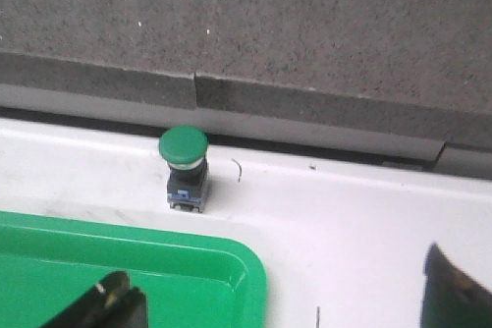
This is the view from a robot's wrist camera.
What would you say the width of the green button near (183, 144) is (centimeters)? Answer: 3.7
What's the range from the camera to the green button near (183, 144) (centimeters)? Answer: 37.2
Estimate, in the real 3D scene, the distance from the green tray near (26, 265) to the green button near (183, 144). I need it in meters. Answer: 0.155
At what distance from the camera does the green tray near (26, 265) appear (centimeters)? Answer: 38.0
